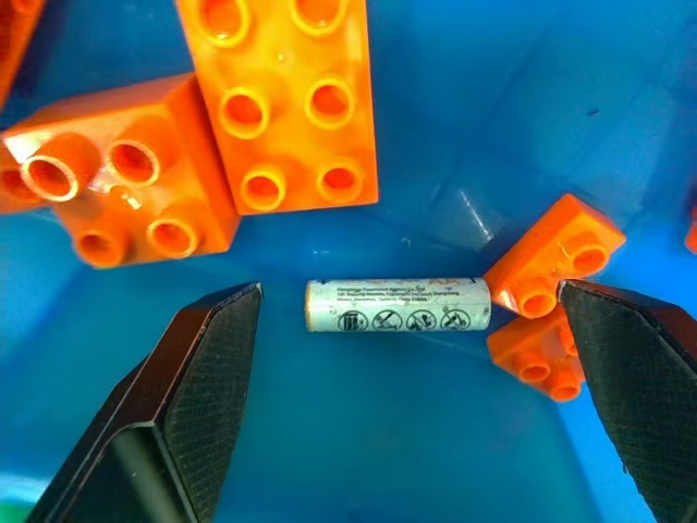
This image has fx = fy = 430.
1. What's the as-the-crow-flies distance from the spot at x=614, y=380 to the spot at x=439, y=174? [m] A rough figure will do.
around 0.06 m
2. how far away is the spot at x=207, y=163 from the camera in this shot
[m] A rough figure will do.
around 0.08 m
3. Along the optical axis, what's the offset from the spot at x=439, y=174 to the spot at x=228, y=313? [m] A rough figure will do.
around -0.02 m
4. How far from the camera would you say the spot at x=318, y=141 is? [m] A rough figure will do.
around 0.08 m
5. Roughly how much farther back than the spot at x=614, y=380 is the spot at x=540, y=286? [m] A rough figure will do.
around 0.03 m
